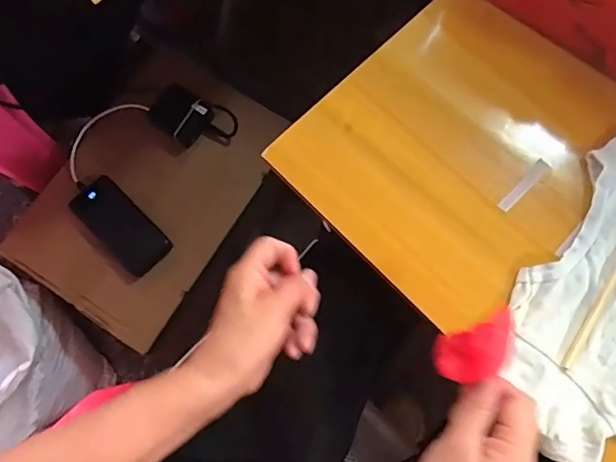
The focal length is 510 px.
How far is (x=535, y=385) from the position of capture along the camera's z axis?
39.1 cm

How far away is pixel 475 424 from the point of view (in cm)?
33.2

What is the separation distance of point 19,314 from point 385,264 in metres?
0.545

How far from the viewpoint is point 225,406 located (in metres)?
0.370

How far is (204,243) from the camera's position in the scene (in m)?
0.765

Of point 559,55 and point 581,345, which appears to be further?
point 559,55

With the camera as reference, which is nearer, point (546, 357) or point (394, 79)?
point (546, 357)

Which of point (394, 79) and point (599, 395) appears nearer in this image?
point (599, 395)

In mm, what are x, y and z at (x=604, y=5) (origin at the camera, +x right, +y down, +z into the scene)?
(237, -180, 407)

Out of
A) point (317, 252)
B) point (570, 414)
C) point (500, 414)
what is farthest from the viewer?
point (317, 252)

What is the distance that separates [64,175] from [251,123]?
0.983 feet

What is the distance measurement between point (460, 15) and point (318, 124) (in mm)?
180

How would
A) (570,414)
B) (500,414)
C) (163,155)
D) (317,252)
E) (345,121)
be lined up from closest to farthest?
(500,414)
(570,414)
(345,121)
(317,252)
(163,155)

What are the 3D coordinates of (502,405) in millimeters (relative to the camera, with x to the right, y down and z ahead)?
(130, 117, 341)

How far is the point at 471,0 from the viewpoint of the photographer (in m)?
0.493

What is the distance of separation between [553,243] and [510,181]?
0.206ft

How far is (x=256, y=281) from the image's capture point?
1.268 ft

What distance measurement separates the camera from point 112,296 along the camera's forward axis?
736 mm

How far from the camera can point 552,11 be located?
0.453 m

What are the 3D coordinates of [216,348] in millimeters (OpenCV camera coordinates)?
(-64, 83, 358)

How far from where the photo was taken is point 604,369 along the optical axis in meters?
0.396

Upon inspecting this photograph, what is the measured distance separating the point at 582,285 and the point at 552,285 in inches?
1.01

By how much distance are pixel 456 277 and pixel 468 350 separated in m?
0.084
